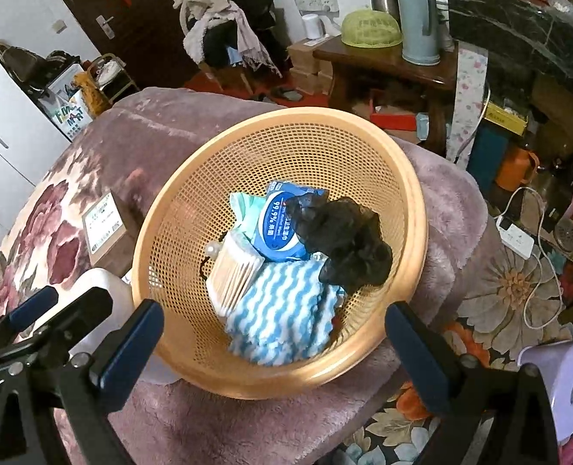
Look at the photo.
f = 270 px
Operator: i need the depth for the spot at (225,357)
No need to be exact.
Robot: 21 cm, roughly.
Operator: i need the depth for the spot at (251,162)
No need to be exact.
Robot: 32 cm, roughly.
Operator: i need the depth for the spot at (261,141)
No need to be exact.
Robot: 30 cm, roughly.
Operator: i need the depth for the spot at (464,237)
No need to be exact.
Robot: 28 cm, roughly.
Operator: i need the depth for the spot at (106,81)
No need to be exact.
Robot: 122 cm, roughly.
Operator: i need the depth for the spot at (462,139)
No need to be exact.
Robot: 67 cm, roughly.
